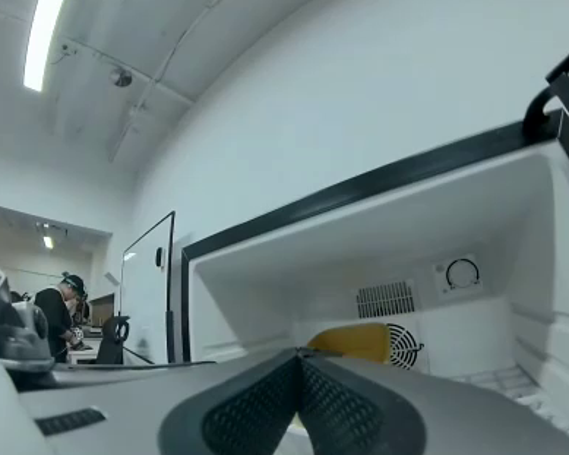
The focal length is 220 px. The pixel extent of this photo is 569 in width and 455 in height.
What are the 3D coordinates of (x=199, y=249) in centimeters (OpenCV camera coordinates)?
(-10.8, 2.7, 27.1)

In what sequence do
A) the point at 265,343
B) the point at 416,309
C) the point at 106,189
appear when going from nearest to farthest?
the point at 416,309 < the point at 265,343 < the point at 106,189

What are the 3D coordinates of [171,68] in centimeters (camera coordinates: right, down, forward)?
(-99.2, -139.8, 160.5)

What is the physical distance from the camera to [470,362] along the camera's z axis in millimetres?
210

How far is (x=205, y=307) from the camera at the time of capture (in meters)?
0.270

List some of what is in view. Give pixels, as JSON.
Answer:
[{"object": "container", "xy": [353, 340]}]

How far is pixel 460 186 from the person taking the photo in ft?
0.401

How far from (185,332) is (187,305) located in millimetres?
37

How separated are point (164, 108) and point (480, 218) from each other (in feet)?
8.717

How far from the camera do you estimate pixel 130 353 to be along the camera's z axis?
4.600ft

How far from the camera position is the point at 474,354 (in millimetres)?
209

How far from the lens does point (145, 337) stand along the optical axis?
1.222 m

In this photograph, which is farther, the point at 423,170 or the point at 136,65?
the point at 136,65

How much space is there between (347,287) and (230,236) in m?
0.221

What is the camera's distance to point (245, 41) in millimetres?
1479

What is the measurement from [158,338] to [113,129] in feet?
8.091

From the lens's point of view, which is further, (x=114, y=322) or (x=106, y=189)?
(x=106, y=189)

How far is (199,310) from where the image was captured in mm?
263
